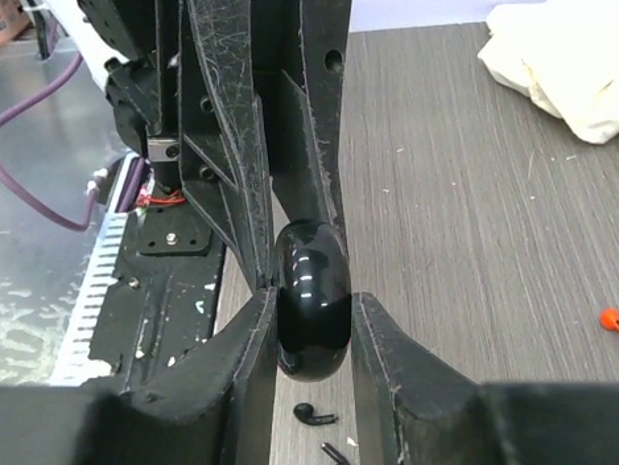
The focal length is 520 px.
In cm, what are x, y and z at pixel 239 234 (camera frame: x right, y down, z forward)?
(-2.5, 0.1, 18.8)

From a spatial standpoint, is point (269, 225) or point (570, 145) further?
point (570, 145)

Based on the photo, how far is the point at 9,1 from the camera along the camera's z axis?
729mm

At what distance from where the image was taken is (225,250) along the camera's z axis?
489mm

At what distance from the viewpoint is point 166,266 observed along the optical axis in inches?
18.87

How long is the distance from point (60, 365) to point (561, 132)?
1.697 feet

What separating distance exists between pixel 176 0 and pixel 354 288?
0.978ft

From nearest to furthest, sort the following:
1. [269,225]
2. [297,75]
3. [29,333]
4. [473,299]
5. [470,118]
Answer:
1. [269,225]
2. [297,75]
3. [473,299]
4. [29,333]
5. [470,118]

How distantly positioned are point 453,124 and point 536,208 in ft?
0.43

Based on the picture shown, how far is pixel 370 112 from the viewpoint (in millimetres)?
573

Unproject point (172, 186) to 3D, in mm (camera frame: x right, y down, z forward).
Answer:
(-134, -44, 510)

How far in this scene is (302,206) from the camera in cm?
19.7

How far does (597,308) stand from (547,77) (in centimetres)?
22.2

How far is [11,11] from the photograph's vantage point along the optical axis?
0.73 m

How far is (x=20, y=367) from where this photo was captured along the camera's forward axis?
0.43 meters

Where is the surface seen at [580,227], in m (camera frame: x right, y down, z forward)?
(0.239, -0.004, 0.450)

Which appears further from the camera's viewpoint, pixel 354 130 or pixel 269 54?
pixel 354 130

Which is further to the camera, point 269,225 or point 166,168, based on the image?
point 166,168

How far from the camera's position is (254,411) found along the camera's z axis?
0.312 ft

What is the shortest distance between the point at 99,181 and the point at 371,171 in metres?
0.29

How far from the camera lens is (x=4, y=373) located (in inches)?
17.11

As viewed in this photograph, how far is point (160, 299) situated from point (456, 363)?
25.6 centimetres

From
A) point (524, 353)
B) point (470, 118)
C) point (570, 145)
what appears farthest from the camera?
point (470, 118)
